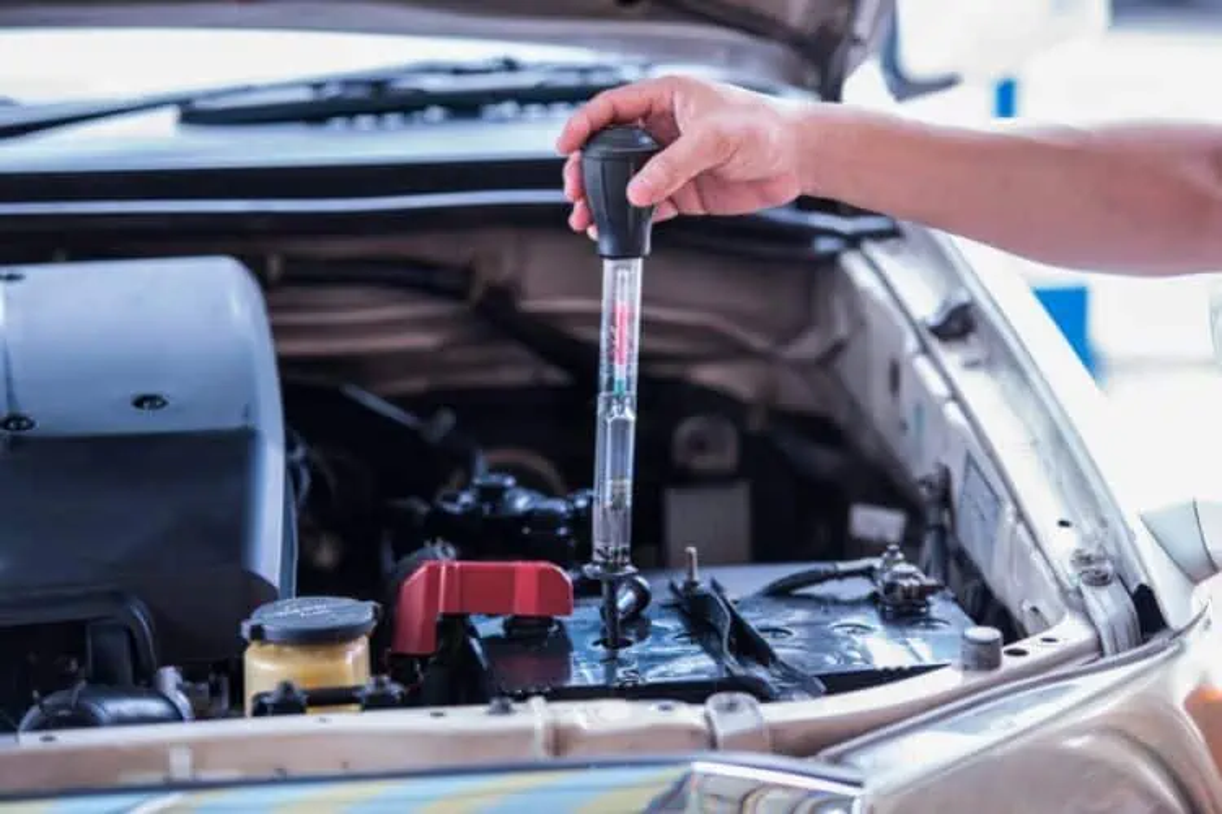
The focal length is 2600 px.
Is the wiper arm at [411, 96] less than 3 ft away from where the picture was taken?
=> No.
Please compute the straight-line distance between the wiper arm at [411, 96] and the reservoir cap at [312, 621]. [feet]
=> Measured in 3D, the distance from the wiper arm at [411, 96] to the reservoir cap at [312, 621] is 2.4 ft.
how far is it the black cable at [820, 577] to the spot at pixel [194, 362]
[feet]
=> The black cable at [820, 577] and the spot at pixel [194, 362] are 1.3 ft apart.
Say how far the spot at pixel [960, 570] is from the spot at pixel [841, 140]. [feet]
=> The spot at pixel [960, 570] and the spot at pixel [841, 140] are 1.0 ft apart.
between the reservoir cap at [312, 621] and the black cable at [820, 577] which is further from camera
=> Looking at the reservoir cap at [312, 621] and the black cable at [820, 577], the one further back is the black cable.
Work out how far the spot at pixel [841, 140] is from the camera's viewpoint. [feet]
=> Relative to the camera, the spot at pixel [841, 140] sits at a depth of 4.9 ft.
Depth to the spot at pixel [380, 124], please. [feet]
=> From the lens, the spot at pixel [380, 124] is about 6.4 ft away.
